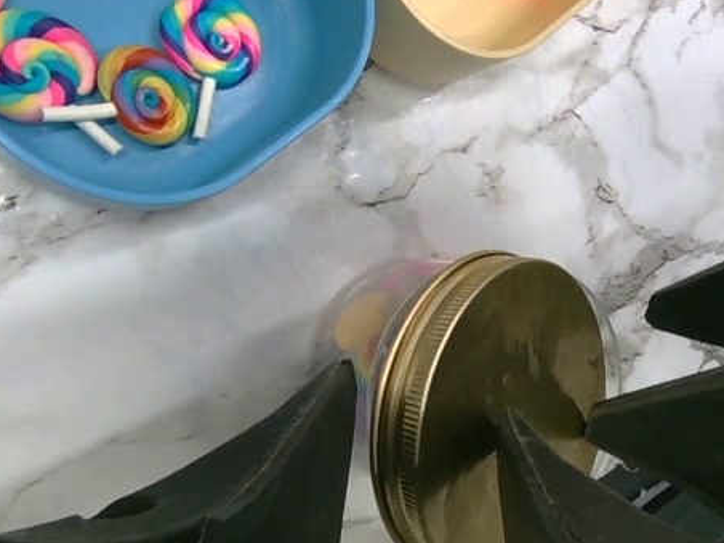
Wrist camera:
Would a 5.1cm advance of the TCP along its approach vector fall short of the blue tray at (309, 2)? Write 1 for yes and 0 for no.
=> 1
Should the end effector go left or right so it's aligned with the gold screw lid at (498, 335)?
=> right
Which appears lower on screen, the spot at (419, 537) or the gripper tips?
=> the spot at (419, 537)
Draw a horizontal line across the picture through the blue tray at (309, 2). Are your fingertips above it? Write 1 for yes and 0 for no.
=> 0
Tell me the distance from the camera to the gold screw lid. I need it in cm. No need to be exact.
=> 15cm
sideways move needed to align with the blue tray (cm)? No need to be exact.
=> 3cm to the left
